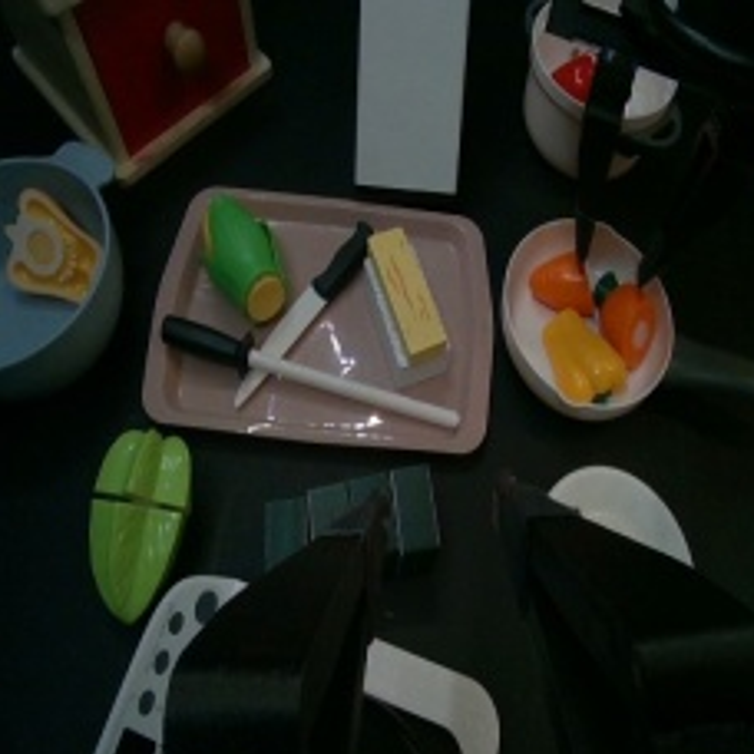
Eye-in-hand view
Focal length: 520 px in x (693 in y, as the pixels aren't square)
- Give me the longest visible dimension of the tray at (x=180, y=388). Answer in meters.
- I make the tray at (x=180, y=388) about 0.215 meters.
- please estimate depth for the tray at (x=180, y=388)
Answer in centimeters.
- About 31.9 centimeters.
